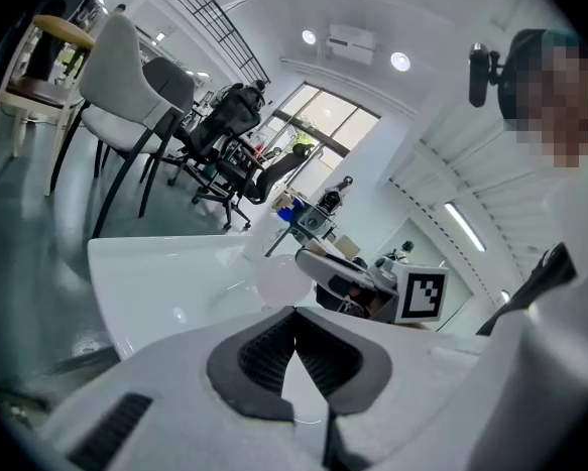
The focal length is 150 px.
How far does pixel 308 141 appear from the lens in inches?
184.56

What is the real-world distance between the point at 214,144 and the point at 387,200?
13.433ft

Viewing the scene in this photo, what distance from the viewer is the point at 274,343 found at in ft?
0.260

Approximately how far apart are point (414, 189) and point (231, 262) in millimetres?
4119

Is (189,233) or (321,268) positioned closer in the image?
(321,268)

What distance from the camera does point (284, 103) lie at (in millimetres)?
4757

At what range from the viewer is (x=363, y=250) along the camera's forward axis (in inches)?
153.26

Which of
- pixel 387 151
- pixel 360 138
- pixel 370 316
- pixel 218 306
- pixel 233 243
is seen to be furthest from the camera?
pixel 360 138

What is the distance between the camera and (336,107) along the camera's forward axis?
4284 millimetres

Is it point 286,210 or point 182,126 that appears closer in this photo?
point 286,210

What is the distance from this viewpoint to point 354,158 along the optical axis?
3.876m

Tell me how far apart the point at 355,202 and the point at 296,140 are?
3064 mm

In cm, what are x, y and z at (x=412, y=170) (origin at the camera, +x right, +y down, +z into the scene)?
(240.2, -129.9, 249.4)

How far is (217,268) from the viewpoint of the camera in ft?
0.794

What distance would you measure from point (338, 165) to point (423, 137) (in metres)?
2.548

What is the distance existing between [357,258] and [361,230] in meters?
0.776

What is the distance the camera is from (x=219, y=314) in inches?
7.14

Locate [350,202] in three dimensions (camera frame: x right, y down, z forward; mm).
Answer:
(1543, -907, 3960)

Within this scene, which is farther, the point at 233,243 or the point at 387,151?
the point at 387,151

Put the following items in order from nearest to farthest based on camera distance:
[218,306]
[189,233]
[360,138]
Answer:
[218,306] < [189,233] < [360,138]

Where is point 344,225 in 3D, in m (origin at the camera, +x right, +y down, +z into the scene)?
(1.374, -0.273, 4.026)

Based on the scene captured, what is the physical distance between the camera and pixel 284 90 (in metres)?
4.530

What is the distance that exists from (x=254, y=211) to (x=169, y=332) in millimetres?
2501
